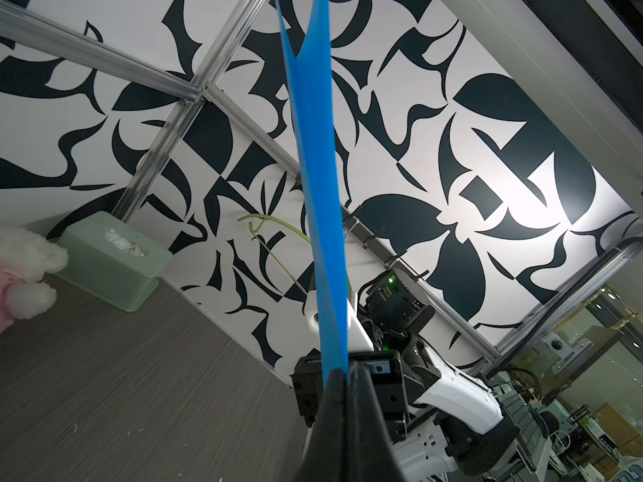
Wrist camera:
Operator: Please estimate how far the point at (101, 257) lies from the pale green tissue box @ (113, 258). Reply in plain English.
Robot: They're about 2.1 cm apart.
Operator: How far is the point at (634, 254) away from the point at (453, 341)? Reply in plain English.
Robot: I get 47.0 cm.
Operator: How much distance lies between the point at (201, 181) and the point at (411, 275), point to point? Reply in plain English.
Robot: About 62.2 cm.
